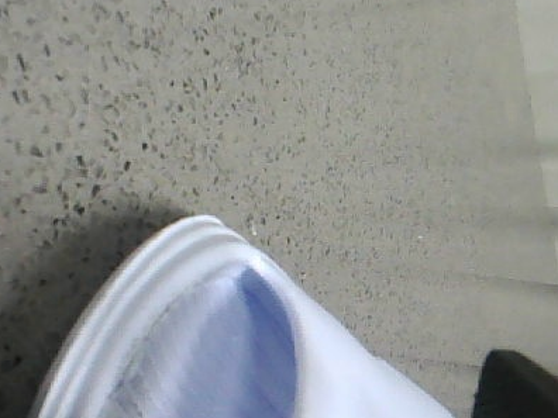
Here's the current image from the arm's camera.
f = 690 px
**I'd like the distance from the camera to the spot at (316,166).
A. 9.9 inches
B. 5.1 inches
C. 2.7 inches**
A

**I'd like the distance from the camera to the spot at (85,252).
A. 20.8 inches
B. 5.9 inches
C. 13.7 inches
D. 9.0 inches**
B

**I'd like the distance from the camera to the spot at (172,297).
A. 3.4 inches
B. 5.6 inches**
B

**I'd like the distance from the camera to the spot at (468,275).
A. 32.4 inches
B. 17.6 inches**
B

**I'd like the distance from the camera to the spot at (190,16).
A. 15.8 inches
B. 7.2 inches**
B

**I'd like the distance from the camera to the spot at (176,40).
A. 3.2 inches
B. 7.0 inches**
B

